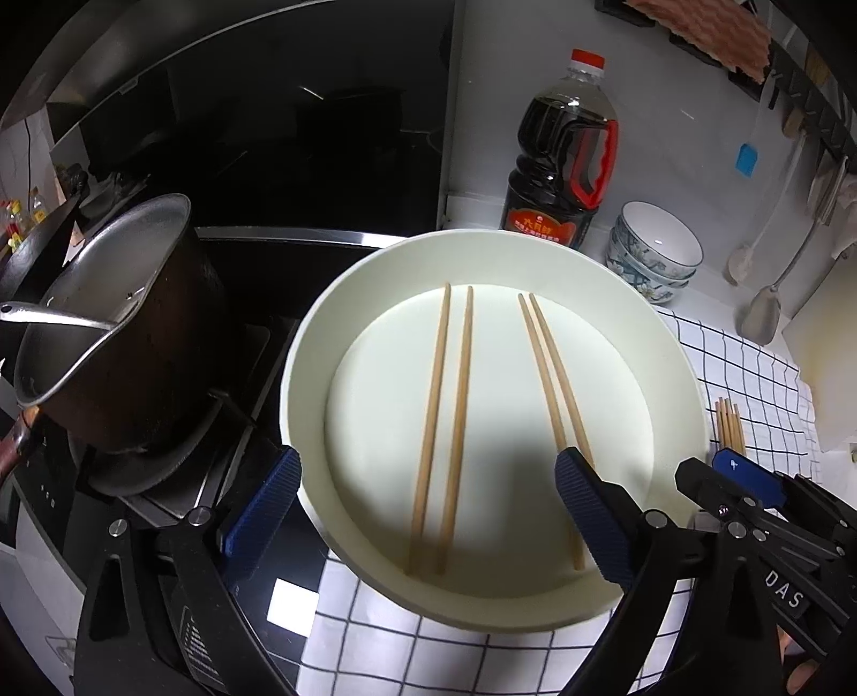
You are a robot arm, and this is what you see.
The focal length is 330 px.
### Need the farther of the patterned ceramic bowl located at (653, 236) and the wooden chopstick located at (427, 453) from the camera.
the patterned ceramic bowl

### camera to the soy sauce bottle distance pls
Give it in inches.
8.6 in

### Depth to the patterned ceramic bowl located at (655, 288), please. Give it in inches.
11.8 in

